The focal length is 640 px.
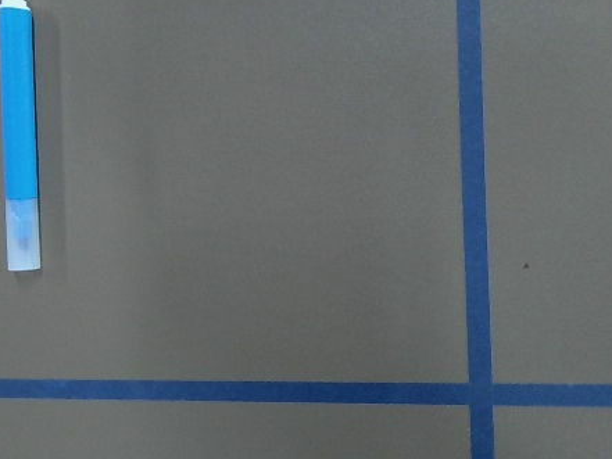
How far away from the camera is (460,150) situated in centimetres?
29.1

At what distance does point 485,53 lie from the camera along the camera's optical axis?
0.943 ft

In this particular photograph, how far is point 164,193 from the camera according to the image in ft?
1.006

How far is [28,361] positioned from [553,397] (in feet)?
0.824

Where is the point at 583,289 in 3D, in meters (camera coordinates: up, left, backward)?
(-0.026, -0.120, -0.290)

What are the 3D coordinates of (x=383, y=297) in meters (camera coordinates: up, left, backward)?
(-0.031, -0.035, -0.299)

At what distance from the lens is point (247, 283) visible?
0.305m

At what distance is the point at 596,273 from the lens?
11.38 inches

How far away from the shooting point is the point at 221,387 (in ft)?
1.017

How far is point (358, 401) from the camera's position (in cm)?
30.3

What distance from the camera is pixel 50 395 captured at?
0.319 metres

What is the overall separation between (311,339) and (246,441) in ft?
0.196

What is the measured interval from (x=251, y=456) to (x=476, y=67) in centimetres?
20.9

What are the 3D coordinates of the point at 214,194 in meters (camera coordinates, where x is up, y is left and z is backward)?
(0.017, 0.044, -0.304)

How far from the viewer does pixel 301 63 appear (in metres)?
0.296

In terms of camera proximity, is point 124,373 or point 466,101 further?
point 124,373

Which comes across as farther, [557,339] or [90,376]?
[90,376]

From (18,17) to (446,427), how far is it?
0.279 metres

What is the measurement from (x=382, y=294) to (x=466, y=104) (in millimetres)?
94

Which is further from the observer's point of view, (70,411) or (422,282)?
(70,411)

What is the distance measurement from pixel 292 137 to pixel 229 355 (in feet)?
0.356
